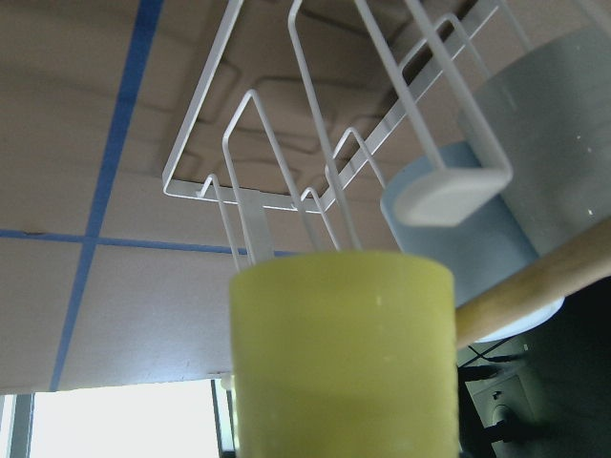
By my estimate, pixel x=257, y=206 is 33 cm from the camera.
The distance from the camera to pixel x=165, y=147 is 28 cm.
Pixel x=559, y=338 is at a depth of 54 cm.
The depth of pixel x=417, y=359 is 11 cm.
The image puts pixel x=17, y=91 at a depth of 23 cm.
